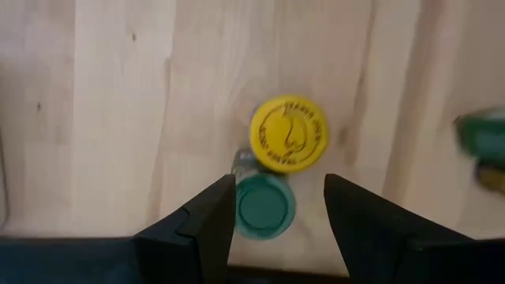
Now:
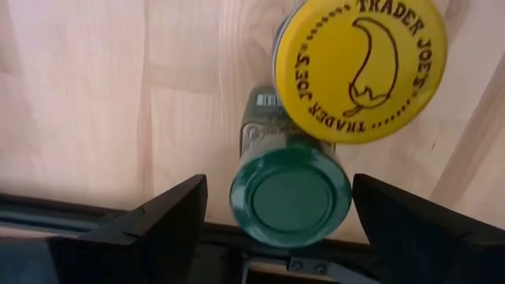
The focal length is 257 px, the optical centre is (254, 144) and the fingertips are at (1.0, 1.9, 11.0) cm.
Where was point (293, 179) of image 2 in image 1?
[262, 192]
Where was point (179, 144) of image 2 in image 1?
[182, 195]
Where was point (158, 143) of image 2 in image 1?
[165, 195]
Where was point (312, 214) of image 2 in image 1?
[273, 214]
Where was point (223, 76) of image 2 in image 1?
[216, 144]
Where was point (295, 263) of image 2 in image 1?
out of view
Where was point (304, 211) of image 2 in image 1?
[270, 215]
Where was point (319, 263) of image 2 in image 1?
out of view
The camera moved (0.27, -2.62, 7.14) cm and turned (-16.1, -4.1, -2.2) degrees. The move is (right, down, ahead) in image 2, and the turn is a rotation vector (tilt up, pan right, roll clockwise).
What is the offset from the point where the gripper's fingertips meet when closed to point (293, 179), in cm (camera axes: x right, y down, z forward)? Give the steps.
In image 1: (262, 192)
Lens distortion: small
Corrected for the turn = (262, 192) rotated by (16.1, 4.1, 2.2) degrees = (280, 120)
Parallax in y = 120 - 179 = -59 px
Pixels from centre = 120 - 144 = -24 px
Depth = (focal length · move down - pixels from centre · move ahead) / parallax = (257 · (-2.62) - (-24) · 7.14) / (-59) = (-673.34 - (-171.36)) / (-59) = -501.98 / (-59) = 8.5 cm
Right of the camera = (x - centre x) · depth / focal length = (293 - 254) · 8.5 / 257 = 1.3 cm
Down from the camera = (y - centre y) · depth / focal length = (179 - 144) · 8.5 / 257 = 1.2 cm
Offset = (right, down, depth) - fingertips = (1.3, 1.2, 8.5) - (1.0, 1.9, 11.0) = (0.3, -0.7, -2.5) cm
Between the fingers? maybe
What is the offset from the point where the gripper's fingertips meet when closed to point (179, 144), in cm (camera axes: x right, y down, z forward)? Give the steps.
In image 1: (182, 195)
Lens distortion: small
Corrected for the turn = (182, 195) rotated by (16.1, 4.1, 2.2) degrees = (202, 119)
Parallax in y = 119 - 144 = -25 px
Pixels from centre = 119 - 144 = -25 px
Depth = (focal length · move down - pixels from centre · move ahead) / parallax = (257 · (-2.62) - (-25) · 7.14) / (-25) = (-673.34 - (-178.5)) / (-25) = -494.84 / (-25) = 19.8 cm
Right of the camera = (x - centre x) · depth / focal length = (179 - 254) · 19.8 / 257 = -5.8 cm
Down from the camera = (y - centre y) · depth / focal length = (144 - 144) · 19.8 / 257 = 0.0 cm
Offset = (right, down, depth) - fingertips = (-5.8, 0.0, 19.8) - (1.0, 1.9, 11.0) = (-6.8, -1.9, 8.8) cm
Between the fingers? no
